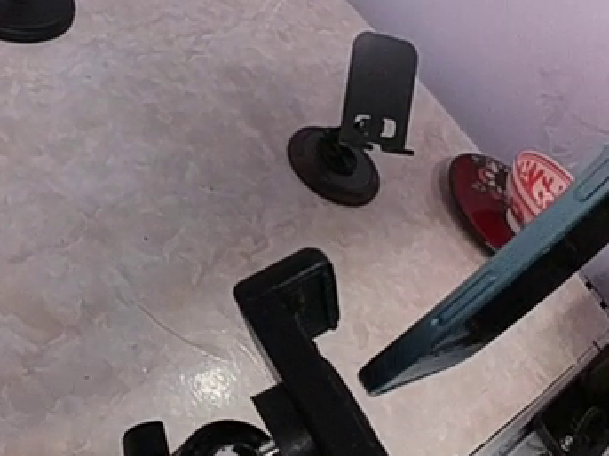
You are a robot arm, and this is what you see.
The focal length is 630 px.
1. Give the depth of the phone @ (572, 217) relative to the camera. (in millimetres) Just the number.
126
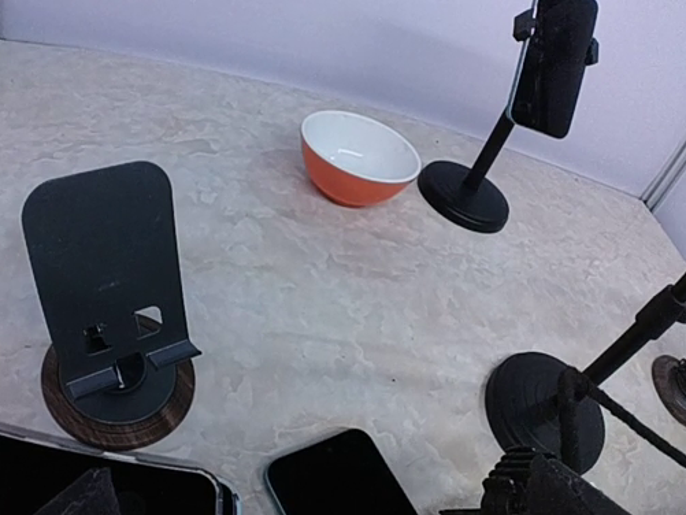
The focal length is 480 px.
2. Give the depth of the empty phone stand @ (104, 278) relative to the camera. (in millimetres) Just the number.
193
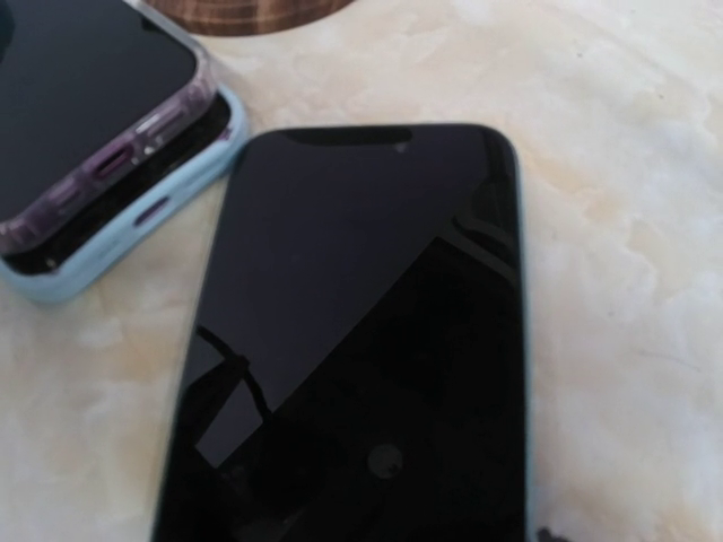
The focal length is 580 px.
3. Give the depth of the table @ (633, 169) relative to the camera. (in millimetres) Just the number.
150
